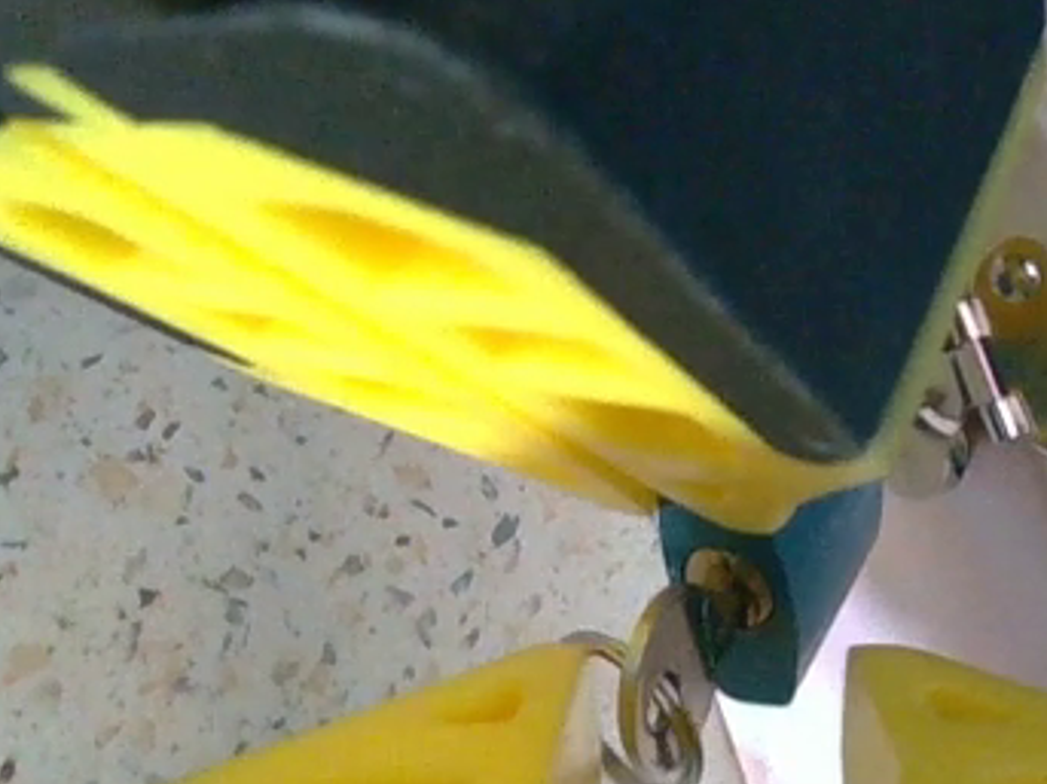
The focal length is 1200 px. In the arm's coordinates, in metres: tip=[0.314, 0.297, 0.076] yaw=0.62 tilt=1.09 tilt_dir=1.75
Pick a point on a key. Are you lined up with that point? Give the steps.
Key: pixel (673, 672)
Spot straight below the gripper: (704, 705)
Offset right in the picture ≈ -0.004 m
Offset up in the picture ≈ 0.002 m
Picture right, in the arm's axes = (cos(yaw), sin(yaw)) = (cos(0.62), sin(0.62)) = (0.814, 0.581)
Picture up, in the arm's axes = (-sin(yaw), cos(yaw)) = (-0.581, 0.814)
Move = offset right · picture right + offset up · picture up = -0.004 · (0.814, 0.581) + 0.002 · (-0.581, 0.814) = (-0.004, -0.001) m
Goal = tip + move = (0.314, 0.297) + (-0.004, -0.001) = (0.310, 0.296) m
Distance to move = √((-0.004)² + (-0.001)²) = 0.004 m
Lined up (within 0.02 m)? 0.004 < 0.02, so yes
